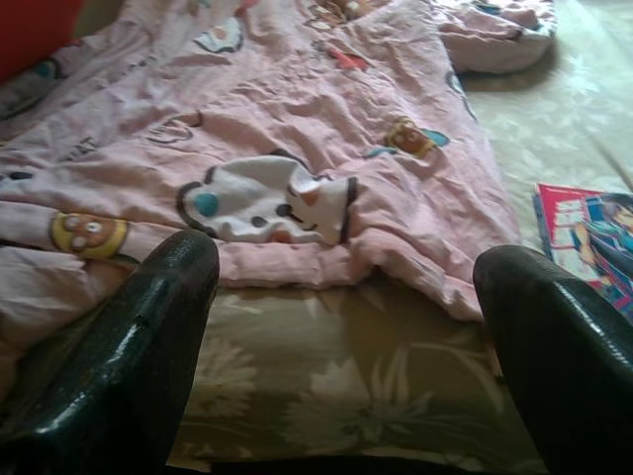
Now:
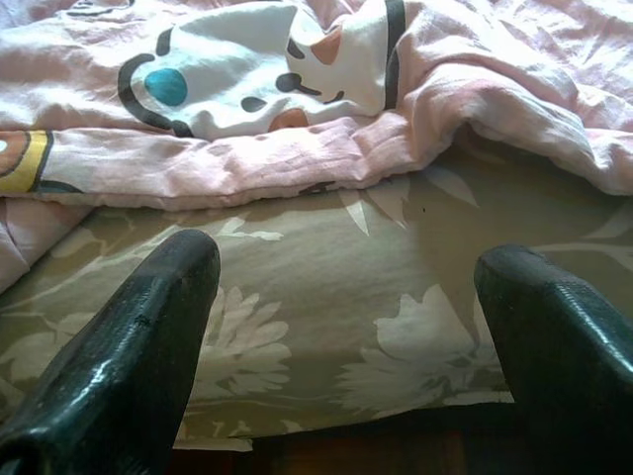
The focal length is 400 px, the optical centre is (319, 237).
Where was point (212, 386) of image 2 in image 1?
[197, 406]
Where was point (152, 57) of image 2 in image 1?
[201, 185]
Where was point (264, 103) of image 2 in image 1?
[266, 222]
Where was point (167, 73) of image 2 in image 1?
[208, 197]
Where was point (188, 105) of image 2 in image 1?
[217, 217]
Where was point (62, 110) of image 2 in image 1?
[138, 209]
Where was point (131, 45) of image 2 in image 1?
[187, 170]
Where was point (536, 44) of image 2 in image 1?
[441, 213]
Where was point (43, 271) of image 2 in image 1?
hidden
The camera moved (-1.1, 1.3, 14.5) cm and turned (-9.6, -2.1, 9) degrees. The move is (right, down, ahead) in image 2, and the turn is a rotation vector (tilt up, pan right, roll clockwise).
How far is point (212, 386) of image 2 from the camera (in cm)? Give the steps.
Match in image 1: (197, 406)
Lens distortion: small
Without the rotation = (197, 406) rotated by (9.6, 2.1, -9) degrees = (240, 345)
Disparity in y = 345 − 386 = -41 px
Pixels from centre = 345 − 237 = 108 px
Depth = (focal length × move down − pixels from centre × move ahead) / disparity = (400 × 1.3 − 108 × 14.5) / (-41) = (520 − 1566) / (-41) = -1046 / (-41) = 25.5 cm
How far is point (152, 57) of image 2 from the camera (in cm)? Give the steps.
Match in image 1: (201, 185)
Lens distortion: small
Without the rotation = (201, 185) rotated by (9.6, 2.1, -9) degrees = (201, 135)
Disparity in y = 135 − 57 = 78 px
Pixels from centre = 135 − 237 = -102 px
Depth = (focal length × move down − pixels from centre × move ahead) / disparity = (400 × 1.3 − (-102) × 14.5) / 78 = (520 − (-1479)) / 78 = 1999 / 78 = 25.6 cm
